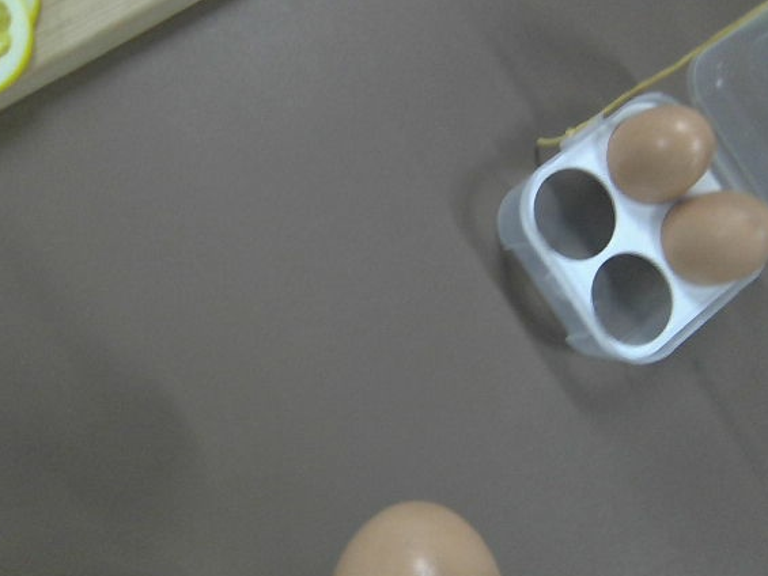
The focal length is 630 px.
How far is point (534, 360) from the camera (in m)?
0.311
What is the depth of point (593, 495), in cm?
31.0
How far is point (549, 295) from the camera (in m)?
0.306
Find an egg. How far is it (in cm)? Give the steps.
Pixel: (416, 556)
Edge pixels: (343, 554), (491, 554)
Size in pixels = 491 − 343 = 148 px
Real size ≈ 3.6 cm
Depth = focal length × real size ÷ size in pixels = 630 × 3.6 ÷ 148 = 15.3 cm
